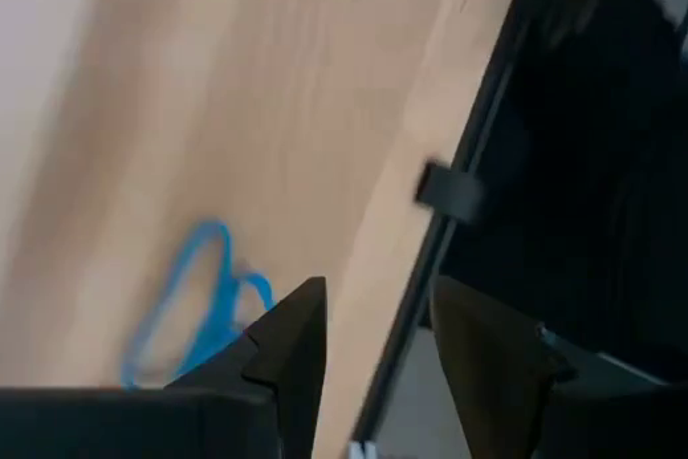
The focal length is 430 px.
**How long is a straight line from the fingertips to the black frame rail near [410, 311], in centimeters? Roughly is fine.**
I'd put it at 15 cm.

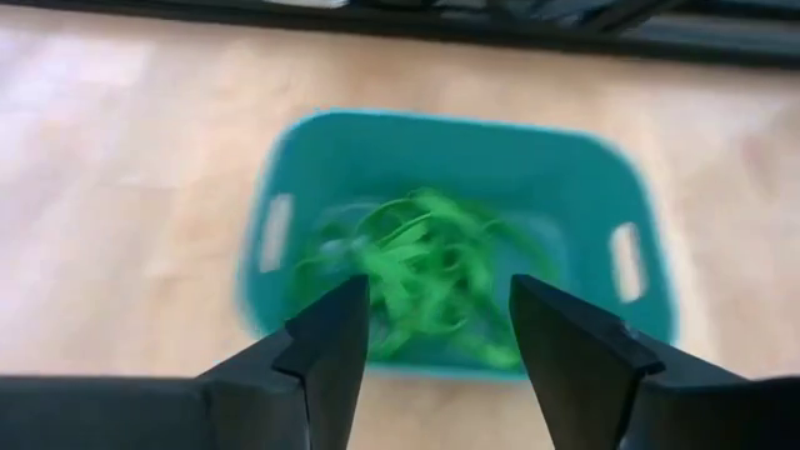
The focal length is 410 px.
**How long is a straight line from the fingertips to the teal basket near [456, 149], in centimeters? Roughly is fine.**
I'd put it at 10 cm.

